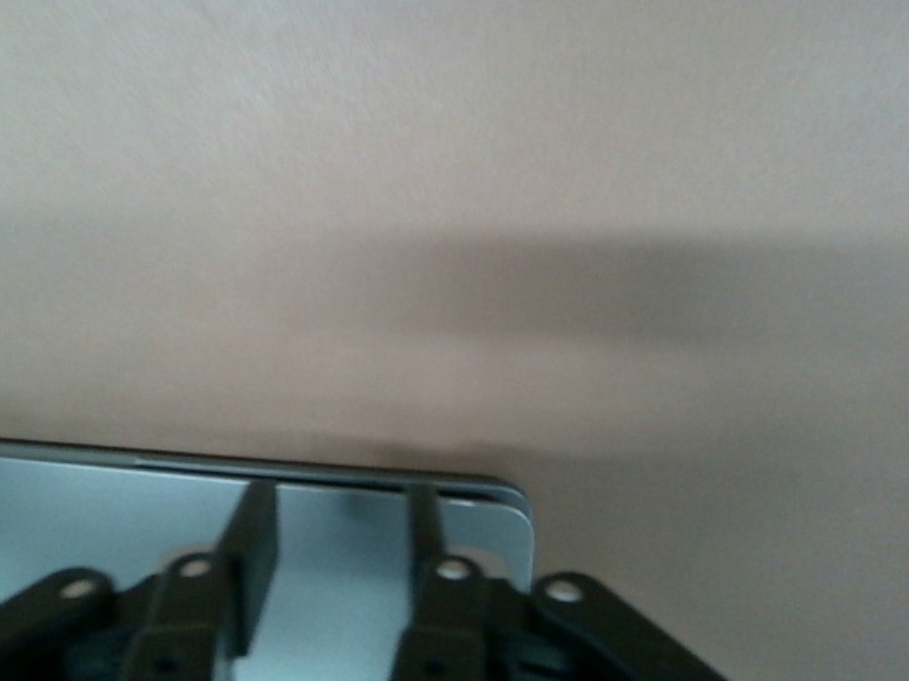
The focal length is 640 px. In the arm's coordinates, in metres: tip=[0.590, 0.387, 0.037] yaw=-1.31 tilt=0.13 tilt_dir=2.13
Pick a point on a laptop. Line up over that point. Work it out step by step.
Laptop: at (2, 525)
Where the gripper would land: (366, 453)
Error right in the picture ≈ -0.124 m
Error up in the picture ≈ -0.027 m
Picture right, in the arm's axes = (cos(yaw), sin(yaw)) = (cos(-1.31), sin(-1.31)) = (0.258, -0.966)
Picture up, in the arm's axes = (-sin(yaw), cos(yaw)) = (0.966, 0.258)
Move = error right × picture right + error up × picture up = -0.124 × (0.258, -0.966) + (-0.027) × (0.966, 0.258) = (-0.058, 0.113) m
New position = tip + move = (0.590, 0.387) + (-0.058, 0.113) = (0.532, 0.500) m
Length of the move = √((-0.058)² + 0.113²) = 0.127 m
Lined up already (within 0.02 m)? 0.127 ≥ 0.02, so no
